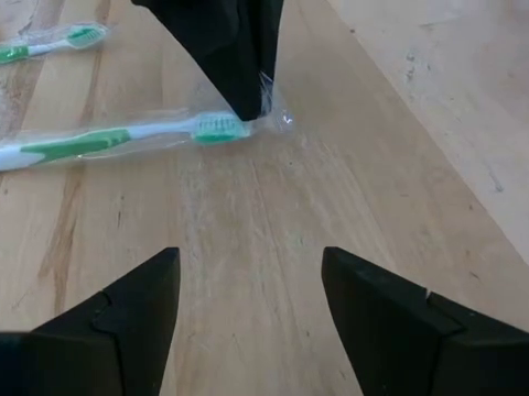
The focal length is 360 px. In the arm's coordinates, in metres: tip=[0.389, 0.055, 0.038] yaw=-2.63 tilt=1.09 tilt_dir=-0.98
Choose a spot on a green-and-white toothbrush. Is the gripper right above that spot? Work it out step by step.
Green-and-white toothbrush: pixel (218, 127)
Going straight down, the gripper lands at: (258, 313)
Error right in the image: about -0.013 m
Error up in the image: about 0.099 m
Image right, in the arm's axes = (cos(yaw), sin(yaw)) = (cos(-2.63), sin(-2.63)) = (-0.872, -0.490)
Image up, in the arm's axes = (-sin(yaw), cos(yaw)) = (0.490, -0.872)
Move = error right * image right + error up * image up = -0.013 * (-0.872, -0.490) + 0.099 * (0.490, -0.872) = (0.060, -0.080) m
Target = tip + move = (0.389, 0.055) + (0.060, -0.080) = (0.449, -0.025) m
Length of the move = sqrt(0.060^2 + (-0.080)^2) = 0.100 m
Lined up (within 0.02 m)? 0.100 >= 0.02, so no
